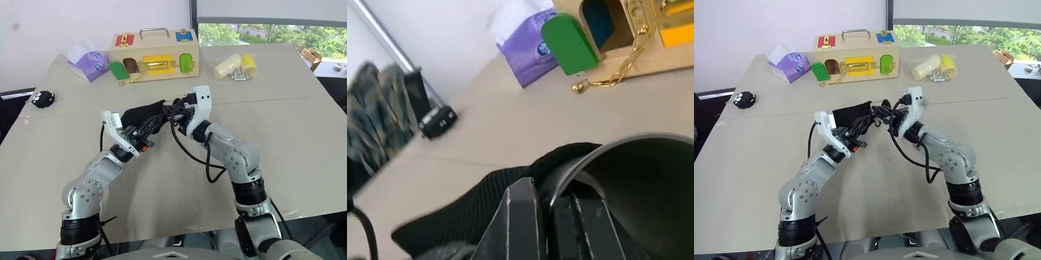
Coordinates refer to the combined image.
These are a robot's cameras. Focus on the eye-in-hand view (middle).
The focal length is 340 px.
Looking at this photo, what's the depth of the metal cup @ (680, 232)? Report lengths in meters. Close to 0.113 meters.
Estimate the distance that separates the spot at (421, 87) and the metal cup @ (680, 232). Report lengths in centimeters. Approximately 88.9 centimeters.
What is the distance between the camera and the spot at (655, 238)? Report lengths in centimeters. The camera is 12.3 centimeters from the spot at (655, 238).
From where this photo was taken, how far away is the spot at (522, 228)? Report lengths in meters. 0.066 meters, roughly.
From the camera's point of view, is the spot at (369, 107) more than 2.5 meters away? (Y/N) N
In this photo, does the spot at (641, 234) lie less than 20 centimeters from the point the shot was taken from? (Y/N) Y
